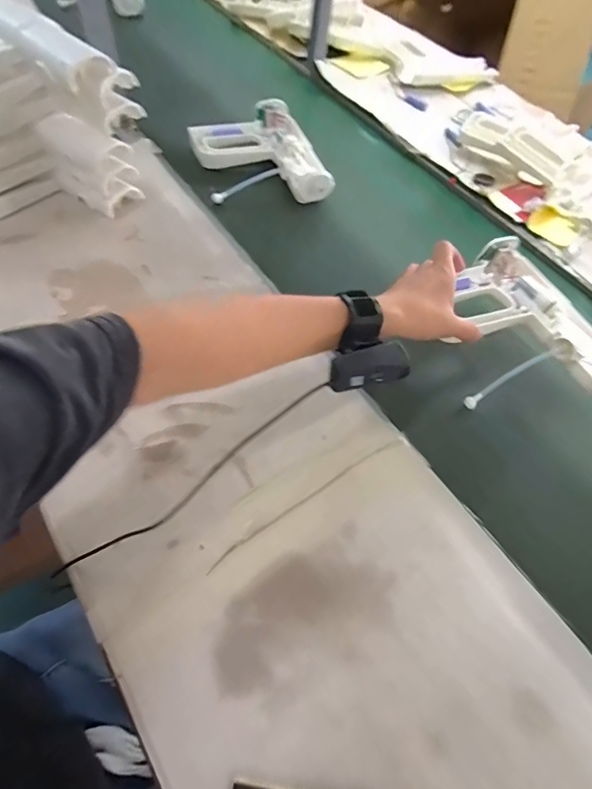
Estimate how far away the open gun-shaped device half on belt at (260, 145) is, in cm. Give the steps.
Edge pixels: (187, 127), (334, 187)
True size ≈ 26.0 cm
Size in the image = √((334 - 187)² + (187 - 127)²) = 159 px
Focal length ≈ 430 px
Depth = focal length × true size / size in the image = 430 × 26.0 / 159 = 70.3 cm
